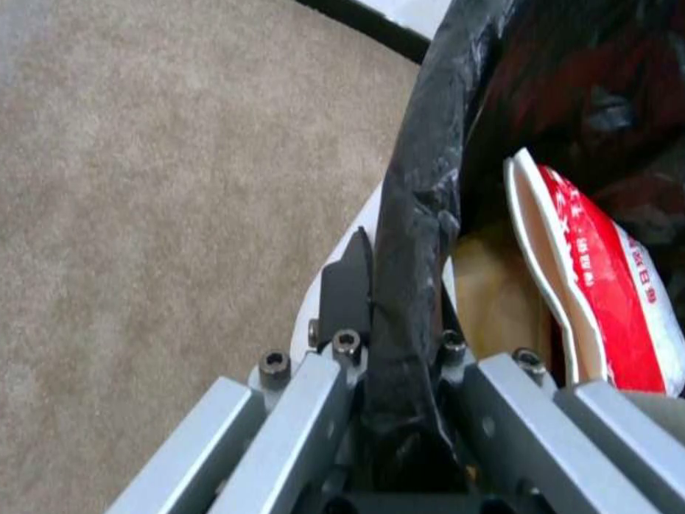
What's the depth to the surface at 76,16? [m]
0.580
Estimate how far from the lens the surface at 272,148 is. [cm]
63.3
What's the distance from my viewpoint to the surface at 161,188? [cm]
52.9
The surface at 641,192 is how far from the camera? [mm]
175
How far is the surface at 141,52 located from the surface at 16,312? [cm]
36.9
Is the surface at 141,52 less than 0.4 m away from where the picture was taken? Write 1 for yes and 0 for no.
0
